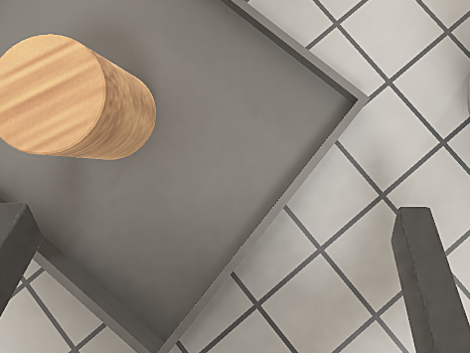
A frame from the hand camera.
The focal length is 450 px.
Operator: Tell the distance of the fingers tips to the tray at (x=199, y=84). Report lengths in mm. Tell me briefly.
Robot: Something like 56 mm.
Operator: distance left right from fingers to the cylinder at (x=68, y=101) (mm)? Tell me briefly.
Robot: Probably 36 mm left.
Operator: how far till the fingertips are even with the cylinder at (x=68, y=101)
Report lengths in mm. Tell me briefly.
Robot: Approx. 12 mm.
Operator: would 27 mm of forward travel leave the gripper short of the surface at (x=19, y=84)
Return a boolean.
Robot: False
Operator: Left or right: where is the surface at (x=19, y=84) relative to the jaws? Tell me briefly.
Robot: The surface at (x=19, y=84)? left.
